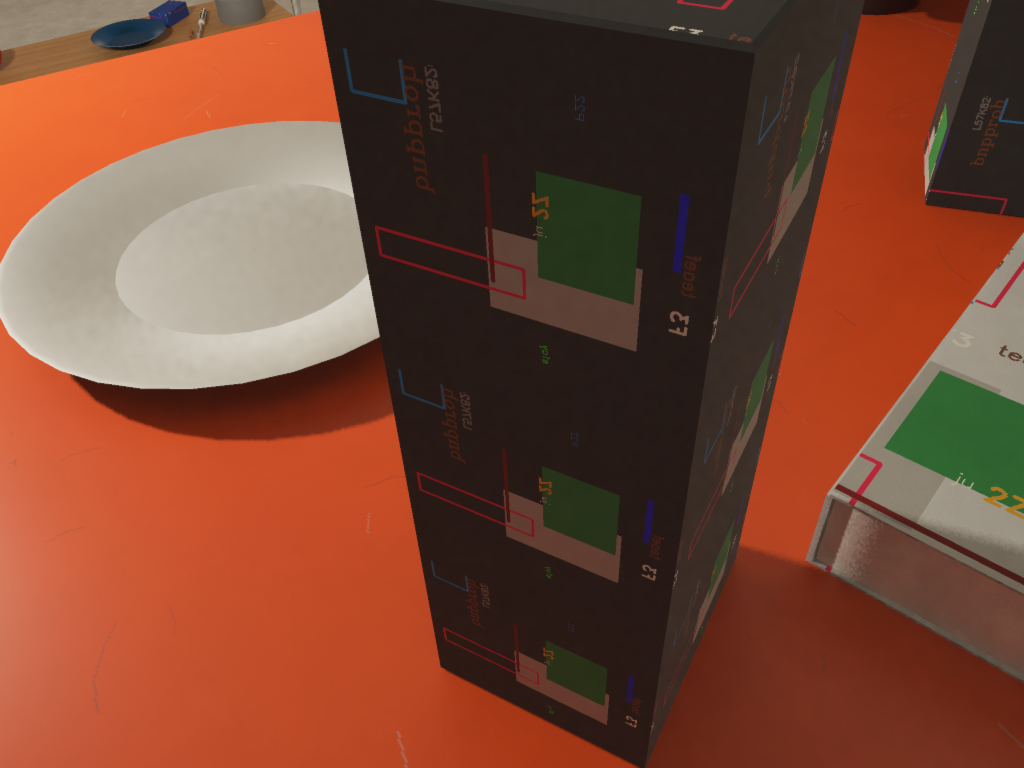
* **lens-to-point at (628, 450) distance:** 16 centimeters
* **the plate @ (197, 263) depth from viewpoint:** 42 centimeters
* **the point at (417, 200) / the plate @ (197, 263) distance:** 31 centimeters
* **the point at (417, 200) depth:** 15 centimeters
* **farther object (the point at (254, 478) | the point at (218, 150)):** the point at (218, 150)
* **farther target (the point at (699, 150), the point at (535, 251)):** the point at (535, 251)
